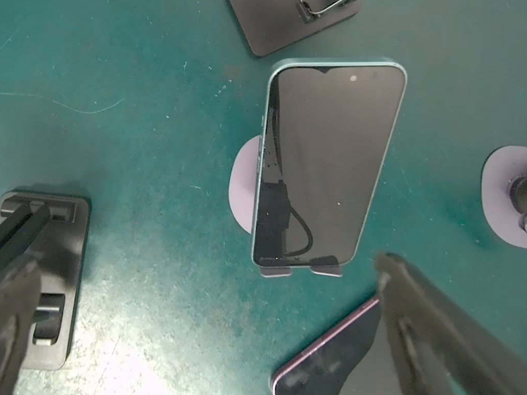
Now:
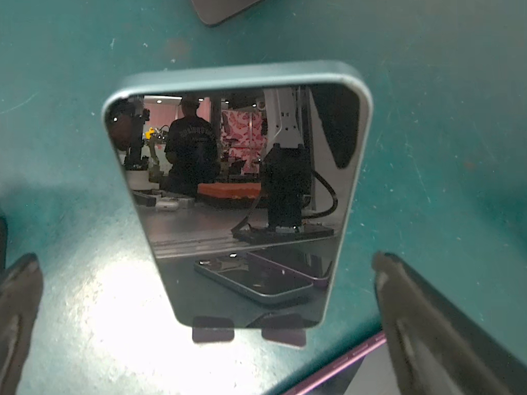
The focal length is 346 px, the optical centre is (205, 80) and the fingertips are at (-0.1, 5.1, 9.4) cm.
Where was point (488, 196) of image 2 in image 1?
[448, 189]
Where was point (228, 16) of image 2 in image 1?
[272, 51]
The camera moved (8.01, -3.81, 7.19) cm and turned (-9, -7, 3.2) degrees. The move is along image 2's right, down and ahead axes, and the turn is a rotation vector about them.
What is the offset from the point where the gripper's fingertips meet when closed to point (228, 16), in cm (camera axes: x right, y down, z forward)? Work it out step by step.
Same point in image 1: (272, 51)
Lens distortion: small
Corrected for the turn = (272, 51) rotated by (9, 7, -3.2) degrees = (316, -12)
Shift in x = 316 − 228 = 88 px
Pixels from centre = 316 − 205 = 111 px
Depth = (focal length × move right − pixels from centre × move ahead) ÷ shift = (346 × 8.01 − 111 × 7.19) ÷ 88 = (2771.46 − 798.09) ÷ 88 = 1973.37 ÷ 88 = 22.4 cm
Right of the camera ≈ 1.5 cm
Down from the camera ≈ -3.9 cm
Offset = (right, down, depth) − fingertips = (1.5, -3.9, 22.4) − (-0.1, 5.1, 9.4) = (1.6, -9.0, 13.0) cm
If I closed now, would that point be between the fingertips? no
